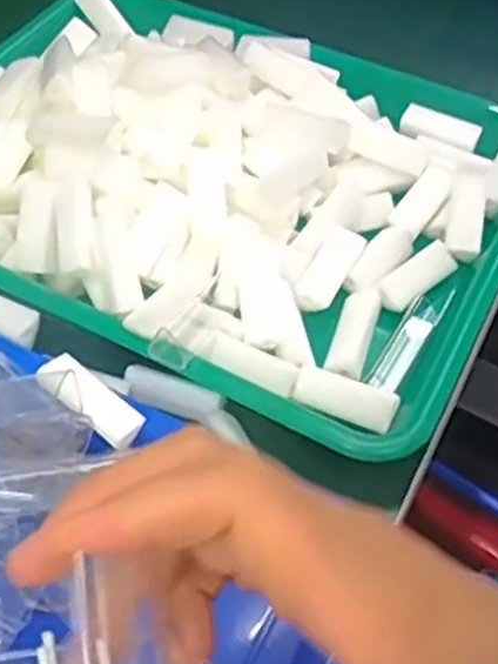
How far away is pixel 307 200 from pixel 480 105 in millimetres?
130

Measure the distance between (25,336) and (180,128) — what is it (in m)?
0.14

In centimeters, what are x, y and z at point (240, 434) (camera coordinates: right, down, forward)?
(-0.4, 4.5, 39.0)

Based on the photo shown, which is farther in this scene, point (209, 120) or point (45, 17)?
point (45, 17)

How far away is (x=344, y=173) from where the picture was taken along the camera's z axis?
468 mm

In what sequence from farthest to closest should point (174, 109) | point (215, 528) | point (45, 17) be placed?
point (45, 17) > point (174, 109) > point (215, 528)

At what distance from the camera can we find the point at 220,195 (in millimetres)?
434

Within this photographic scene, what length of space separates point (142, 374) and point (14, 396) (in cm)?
5.8

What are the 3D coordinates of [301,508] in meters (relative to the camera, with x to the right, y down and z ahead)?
(0.011, 0.038, 0.192)

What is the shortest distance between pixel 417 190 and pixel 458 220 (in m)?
0.03

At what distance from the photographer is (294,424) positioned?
37.2 cm

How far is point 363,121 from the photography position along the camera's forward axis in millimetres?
479

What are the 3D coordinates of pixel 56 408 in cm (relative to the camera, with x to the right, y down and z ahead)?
(-7.8, 3.1, 36.0)

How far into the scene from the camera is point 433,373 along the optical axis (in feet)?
1.30

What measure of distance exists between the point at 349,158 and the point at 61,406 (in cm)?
21.4

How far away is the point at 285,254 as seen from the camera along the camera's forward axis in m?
0.43

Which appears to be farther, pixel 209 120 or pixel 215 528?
pixel 209 120

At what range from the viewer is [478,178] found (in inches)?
18.27

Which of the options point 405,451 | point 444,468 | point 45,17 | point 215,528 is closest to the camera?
point 215,528

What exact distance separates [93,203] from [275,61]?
14.2 centimetres

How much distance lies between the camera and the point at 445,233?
45.3 centimetres

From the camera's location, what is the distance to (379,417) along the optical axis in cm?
38.4

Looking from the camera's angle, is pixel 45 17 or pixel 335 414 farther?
pixel 45 17
